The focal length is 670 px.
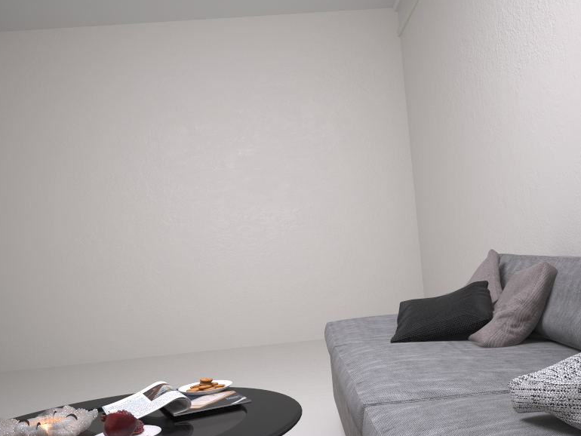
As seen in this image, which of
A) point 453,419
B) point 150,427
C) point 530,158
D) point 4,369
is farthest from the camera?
point 4,369

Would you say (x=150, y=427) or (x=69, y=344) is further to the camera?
(x=69, y=344)

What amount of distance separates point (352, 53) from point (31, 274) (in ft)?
12.3

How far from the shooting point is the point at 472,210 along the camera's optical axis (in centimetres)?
459

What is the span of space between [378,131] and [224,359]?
2.66 meters

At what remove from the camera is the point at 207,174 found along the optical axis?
659 centimetres

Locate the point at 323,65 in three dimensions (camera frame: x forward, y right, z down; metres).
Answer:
(6.65, 0.33, -1.51)

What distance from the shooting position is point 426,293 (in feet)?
21.0

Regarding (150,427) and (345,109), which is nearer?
(150,427)

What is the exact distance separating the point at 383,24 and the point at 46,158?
352cm

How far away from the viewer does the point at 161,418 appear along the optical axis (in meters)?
1.85

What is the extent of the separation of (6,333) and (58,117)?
6.92ft

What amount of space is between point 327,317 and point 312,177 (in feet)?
4.52

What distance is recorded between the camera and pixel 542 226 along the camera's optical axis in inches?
132

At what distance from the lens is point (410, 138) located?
259 inches

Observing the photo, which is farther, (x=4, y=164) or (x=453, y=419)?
(x=4, y=164)

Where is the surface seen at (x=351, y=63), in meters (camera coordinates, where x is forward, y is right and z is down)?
(6.65, 0.61, -1.53)

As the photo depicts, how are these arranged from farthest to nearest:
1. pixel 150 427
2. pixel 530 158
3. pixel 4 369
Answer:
1. pixel 4 369
2. pixel 530 158
3. pixel 150 427

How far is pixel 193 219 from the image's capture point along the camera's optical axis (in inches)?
258

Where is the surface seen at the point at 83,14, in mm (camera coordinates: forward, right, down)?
(6345, -1887, -1857)

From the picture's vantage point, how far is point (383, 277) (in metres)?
6.54

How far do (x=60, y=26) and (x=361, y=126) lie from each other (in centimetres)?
302

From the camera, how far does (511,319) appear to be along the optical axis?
7.80 feet
